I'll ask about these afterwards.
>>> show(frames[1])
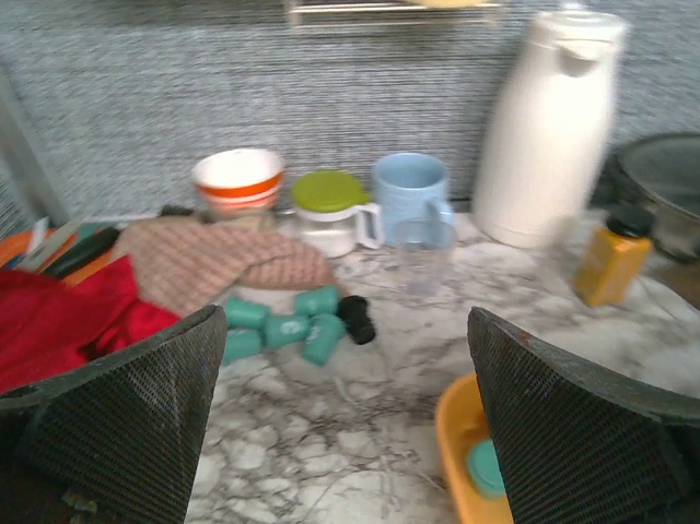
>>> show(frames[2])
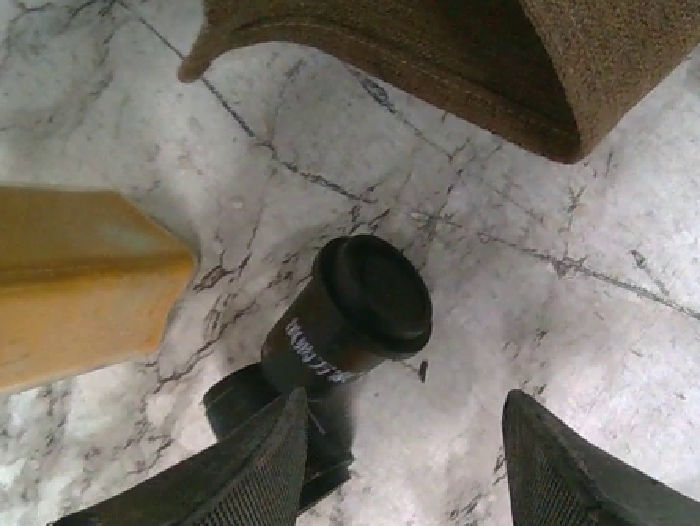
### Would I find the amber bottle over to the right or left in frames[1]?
Right.

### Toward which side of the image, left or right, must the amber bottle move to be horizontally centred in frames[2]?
Right.

